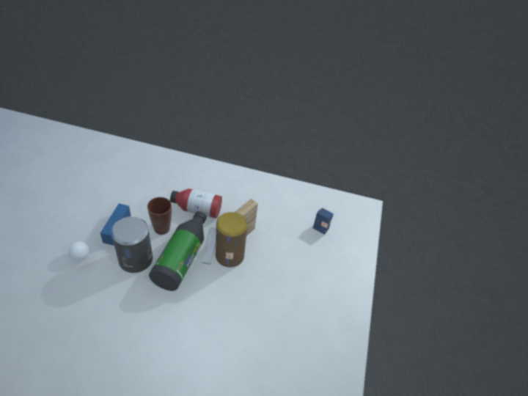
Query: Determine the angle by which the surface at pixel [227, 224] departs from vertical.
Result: 90 degrees.
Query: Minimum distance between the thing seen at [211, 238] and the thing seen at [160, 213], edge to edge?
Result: 0.092 meters.
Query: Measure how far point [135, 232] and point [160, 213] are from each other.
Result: 0.147 meters.
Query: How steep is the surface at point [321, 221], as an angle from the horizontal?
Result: 90 degrees.
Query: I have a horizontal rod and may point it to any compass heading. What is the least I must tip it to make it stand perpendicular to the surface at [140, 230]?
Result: 90 degrees.
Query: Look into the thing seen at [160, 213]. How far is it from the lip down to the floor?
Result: 0.080 meters.
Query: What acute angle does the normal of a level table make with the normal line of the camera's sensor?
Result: 43 degrees.
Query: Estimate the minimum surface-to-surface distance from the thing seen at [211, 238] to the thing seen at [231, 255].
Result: 0.006 meters.
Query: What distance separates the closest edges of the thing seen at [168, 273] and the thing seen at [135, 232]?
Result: 0.021 meters.
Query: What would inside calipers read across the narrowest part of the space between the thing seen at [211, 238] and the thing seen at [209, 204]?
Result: 0.024 meters.
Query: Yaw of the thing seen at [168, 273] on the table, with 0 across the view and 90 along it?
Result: 72 degrees.
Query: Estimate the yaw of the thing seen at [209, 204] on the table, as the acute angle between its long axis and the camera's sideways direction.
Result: 13 degrees.
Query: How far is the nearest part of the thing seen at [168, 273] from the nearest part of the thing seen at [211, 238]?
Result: 0.013 meters.
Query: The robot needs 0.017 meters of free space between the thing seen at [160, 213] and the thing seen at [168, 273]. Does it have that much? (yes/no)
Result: Yes.
